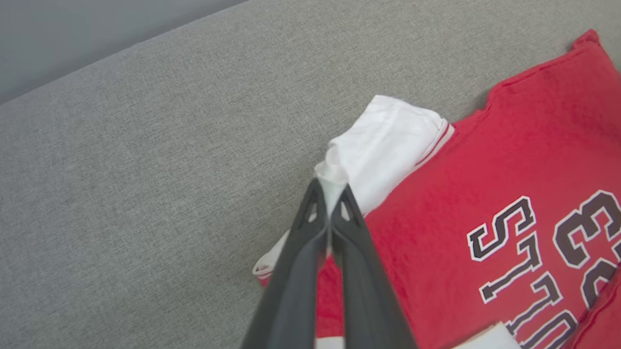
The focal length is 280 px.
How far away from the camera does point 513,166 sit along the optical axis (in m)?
0.225

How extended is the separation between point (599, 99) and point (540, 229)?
0.150 m

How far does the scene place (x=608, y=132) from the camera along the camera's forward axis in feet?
0.785

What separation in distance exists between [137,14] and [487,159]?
0.503m

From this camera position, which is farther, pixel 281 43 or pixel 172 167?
pixel 281 43

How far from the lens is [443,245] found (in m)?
0.204

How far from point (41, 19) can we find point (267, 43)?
36.5cm

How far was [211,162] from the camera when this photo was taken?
20.8 cm

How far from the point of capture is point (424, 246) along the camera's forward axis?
20.2cm

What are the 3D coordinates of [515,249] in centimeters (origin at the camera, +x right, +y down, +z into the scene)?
(16.1, 5.9, 20.9)

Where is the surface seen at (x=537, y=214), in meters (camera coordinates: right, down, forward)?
(0.187, 0.033, 0.217)

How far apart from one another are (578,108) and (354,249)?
0.998 feet

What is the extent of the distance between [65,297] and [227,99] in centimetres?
17.7

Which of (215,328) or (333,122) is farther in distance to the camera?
(333,122)

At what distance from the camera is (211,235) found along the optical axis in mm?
195

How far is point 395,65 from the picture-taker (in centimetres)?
24.3

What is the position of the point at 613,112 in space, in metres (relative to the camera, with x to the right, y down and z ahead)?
(0.289, -0.059, 0.240)

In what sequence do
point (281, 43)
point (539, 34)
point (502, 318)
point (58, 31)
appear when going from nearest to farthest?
point (502, 318) → point (281, 43) → point (539, 34) → point (58, 31)

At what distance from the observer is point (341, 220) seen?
0.084 m

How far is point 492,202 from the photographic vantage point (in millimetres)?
216

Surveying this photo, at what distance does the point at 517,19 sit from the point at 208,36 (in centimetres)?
31.6

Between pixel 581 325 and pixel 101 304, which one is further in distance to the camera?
pixel 581 325

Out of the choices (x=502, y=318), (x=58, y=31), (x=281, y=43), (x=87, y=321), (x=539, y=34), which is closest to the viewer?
(x=87, y=321)
